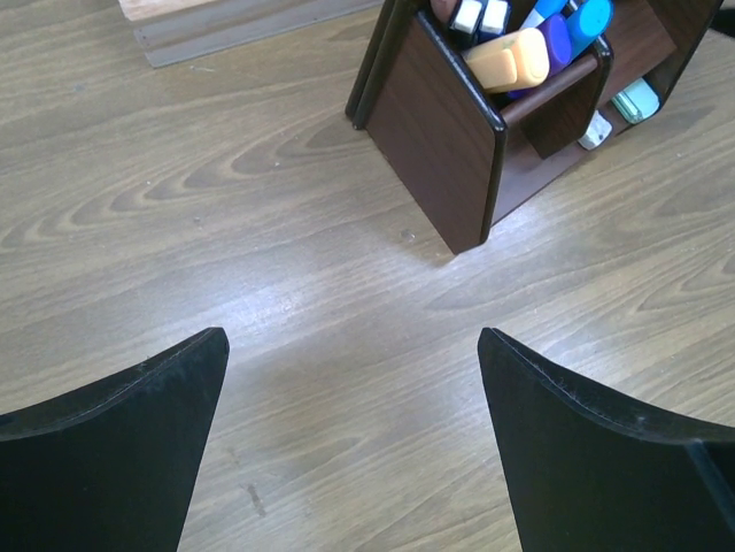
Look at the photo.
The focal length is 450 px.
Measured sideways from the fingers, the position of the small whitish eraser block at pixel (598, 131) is 16.6 cm right.
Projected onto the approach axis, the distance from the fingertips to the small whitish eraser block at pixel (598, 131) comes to 19.8 cm.
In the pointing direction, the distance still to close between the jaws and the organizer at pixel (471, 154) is 12.7 cm.
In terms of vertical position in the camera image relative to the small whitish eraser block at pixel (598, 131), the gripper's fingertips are further down.
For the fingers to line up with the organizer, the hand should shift 6.1 cm right.
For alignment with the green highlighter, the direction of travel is right.
